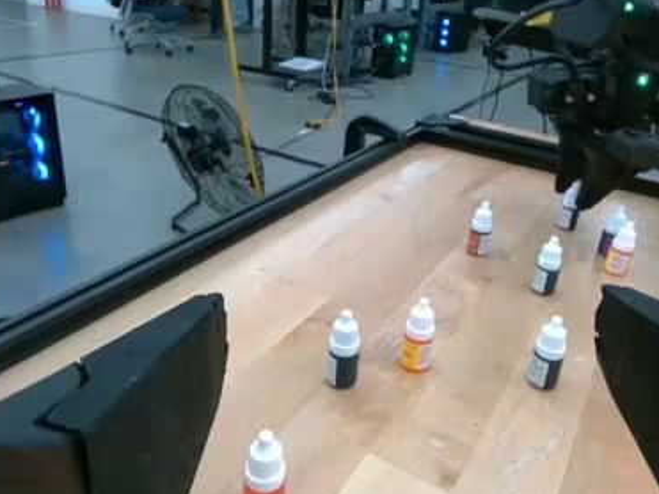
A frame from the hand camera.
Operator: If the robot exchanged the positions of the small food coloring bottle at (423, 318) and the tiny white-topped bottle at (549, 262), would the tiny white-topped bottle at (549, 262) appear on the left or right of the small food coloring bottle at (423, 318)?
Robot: left
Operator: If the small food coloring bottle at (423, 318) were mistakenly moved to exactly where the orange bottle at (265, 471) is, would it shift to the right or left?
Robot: left
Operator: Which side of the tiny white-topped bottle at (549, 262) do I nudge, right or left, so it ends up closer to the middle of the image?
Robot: right
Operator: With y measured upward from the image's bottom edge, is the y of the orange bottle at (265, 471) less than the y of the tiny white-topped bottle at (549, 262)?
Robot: yes
